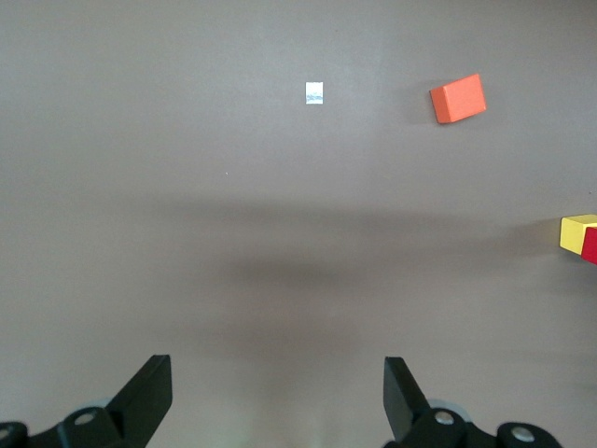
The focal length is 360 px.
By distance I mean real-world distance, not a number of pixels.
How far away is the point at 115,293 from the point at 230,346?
211mm

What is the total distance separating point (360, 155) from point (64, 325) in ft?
1.85

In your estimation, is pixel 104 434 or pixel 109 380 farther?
pixel 109 380

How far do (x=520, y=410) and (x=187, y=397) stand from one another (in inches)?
24.22

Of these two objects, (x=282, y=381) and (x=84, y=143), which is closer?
(x=84, y=143)

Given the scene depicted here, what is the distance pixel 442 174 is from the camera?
54.9 cm

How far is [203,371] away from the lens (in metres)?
0.63

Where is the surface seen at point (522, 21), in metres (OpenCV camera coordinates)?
(0.306, -0.284, 0.495)

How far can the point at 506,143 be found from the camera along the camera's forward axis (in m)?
0.54

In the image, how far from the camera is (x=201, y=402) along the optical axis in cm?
65.2

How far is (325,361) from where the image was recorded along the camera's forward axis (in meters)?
0.63

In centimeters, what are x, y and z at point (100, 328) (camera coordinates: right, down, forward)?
(-34.1, 16.9, 60.7)

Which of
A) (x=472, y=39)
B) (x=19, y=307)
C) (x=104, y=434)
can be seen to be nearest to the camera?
(x=104, y=434)

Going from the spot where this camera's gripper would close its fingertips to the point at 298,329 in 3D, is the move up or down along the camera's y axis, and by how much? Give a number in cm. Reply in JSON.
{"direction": "down", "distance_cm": 10.9}

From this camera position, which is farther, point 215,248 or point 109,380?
point 109,380

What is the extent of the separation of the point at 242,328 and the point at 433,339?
0.33m

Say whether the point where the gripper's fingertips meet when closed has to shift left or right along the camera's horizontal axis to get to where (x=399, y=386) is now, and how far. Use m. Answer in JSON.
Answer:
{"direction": "right", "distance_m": 0.044}

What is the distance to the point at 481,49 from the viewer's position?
0.50m

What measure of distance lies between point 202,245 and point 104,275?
17.0cm

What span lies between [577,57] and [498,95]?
117 millimetres

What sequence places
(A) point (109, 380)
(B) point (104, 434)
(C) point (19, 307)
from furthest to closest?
(A) point (109, 380) → (C) point (19, 307) → (B) point (104, 434)

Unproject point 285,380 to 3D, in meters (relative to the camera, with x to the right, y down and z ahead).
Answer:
(-0.028, 0.271, 0.641)

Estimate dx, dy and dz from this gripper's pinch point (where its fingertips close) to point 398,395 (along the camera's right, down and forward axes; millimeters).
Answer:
(44, -5, -40)

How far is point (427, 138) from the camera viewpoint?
53.4cm

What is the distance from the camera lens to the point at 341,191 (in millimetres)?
553

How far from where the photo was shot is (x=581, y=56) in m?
0.51

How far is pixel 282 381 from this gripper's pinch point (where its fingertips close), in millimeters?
522
